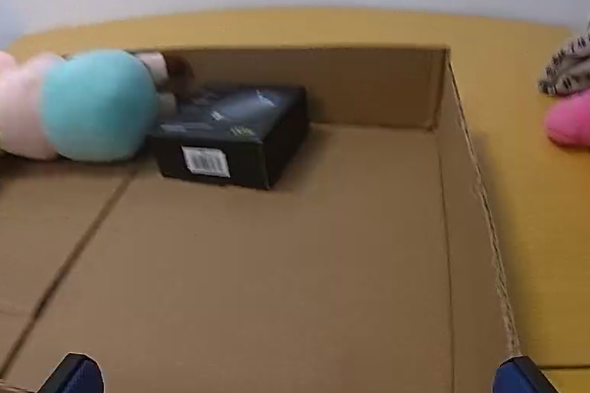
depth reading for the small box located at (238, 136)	33.3 cm
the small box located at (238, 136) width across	12.6 cm
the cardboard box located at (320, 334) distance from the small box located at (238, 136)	15.7 cm
